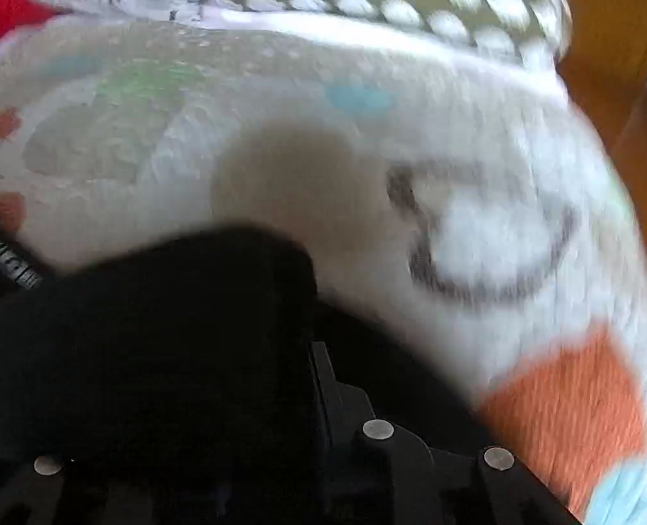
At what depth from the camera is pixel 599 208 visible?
23.1cm

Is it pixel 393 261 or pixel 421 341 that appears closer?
pixel 421 341

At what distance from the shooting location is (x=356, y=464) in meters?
0.079

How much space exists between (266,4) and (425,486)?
1.465 feet

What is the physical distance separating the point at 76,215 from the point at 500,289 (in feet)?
0.762

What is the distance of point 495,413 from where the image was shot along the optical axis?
14.3 cm

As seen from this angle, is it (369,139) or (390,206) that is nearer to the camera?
(390,206)

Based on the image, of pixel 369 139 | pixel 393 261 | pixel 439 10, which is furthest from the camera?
pixel 439 10

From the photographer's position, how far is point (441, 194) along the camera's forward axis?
21.7 centimetres

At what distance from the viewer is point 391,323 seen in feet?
0.553

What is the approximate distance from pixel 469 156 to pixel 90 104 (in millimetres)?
283

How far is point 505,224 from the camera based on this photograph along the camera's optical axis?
20.7cm

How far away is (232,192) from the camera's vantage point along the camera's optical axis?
212 millimetres

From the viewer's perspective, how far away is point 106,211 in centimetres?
19.9

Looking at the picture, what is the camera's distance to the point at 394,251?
191 mm

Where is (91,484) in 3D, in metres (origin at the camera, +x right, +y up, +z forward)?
(-0.048, -0.049, 0.065)

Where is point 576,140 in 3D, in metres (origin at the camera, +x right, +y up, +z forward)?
(0.223, 0.101, 0.281)

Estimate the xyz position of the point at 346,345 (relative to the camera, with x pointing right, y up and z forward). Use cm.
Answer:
(0.9, -3.2, 15.3)

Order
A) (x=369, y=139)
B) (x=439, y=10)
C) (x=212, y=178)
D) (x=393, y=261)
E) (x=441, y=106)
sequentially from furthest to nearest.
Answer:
(x=439, y=10) > (x=441, y=106) > (x=369, y=139) > (x=212, y=178) > (x=393, y=261)

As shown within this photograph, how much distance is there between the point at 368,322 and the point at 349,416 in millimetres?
77

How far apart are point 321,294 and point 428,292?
49 millimetres

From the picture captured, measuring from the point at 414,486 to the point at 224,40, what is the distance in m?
0.386

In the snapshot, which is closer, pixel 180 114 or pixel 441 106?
pixel 180 114
